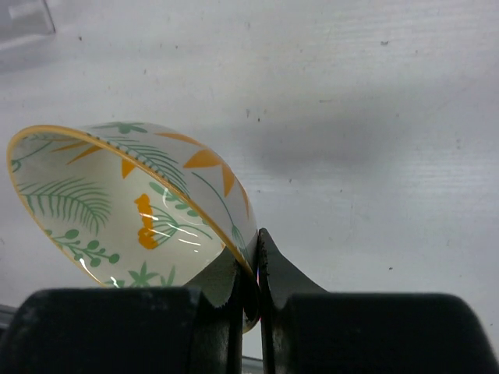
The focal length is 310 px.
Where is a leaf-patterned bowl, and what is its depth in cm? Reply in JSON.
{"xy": [137, 202], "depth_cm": 17.1}
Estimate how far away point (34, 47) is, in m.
0.295
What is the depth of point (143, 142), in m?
0.106
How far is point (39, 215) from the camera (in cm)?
14.4
